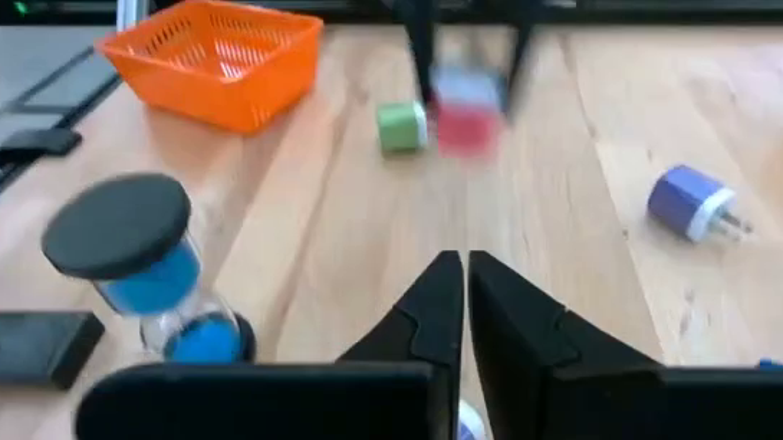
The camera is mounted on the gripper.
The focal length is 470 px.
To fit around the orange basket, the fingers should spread 6.7 in.
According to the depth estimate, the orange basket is 18.0 in from the camera.
